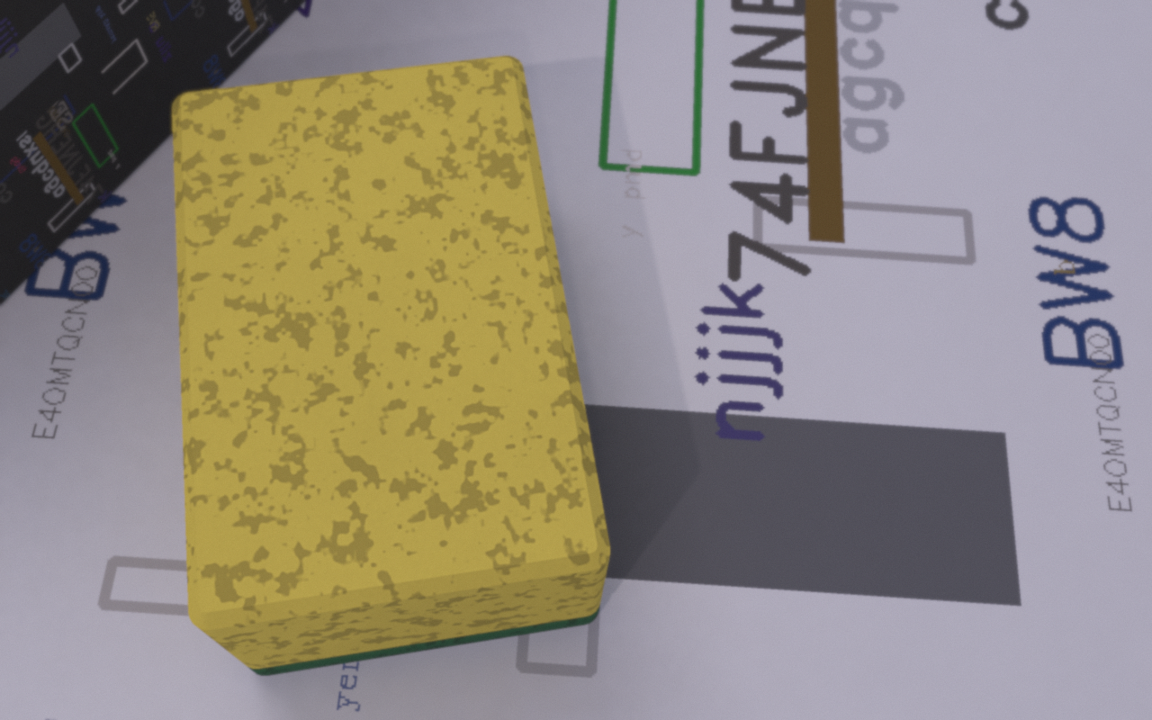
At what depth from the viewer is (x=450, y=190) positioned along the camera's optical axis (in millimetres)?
196

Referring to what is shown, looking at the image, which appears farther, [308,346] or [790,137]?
[790,137]

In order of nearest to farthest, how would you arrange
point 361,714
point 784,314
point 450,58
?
point 361,714, point 784,314, point 450,58

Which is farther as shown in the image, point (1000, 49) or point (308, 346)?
point (1000, 49)

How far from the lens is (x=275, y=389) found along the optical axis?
0.592 ft

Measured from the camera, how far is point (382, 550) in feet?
0.56

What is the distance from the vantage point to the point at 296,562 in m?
0.17

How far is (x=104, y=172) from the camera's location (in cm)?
23.5

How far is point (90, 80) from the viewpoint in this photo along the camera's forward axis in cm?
21.7

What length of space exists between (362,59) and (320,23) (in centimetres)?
1.4

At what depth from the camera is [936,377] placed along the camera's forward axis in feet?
0.75

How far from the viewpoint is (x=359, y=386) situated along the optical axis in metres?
0.18

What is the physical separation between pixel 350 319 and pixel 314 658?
0.06 meters

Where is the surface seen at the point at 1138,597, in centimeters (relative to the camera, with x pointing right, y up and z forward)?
(10.0, -4.2, 21.2)

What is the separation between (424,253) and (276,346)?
0.090ft

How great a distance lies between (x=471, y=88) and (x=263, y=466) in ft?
0.24

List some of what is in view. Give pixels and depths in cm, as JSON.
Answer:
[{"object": "sponge", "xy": [377, 370], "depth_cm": 18.2}]

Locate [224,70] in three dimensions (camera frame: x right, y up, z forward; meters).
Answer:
(-0.074, 0.061, 0.250)
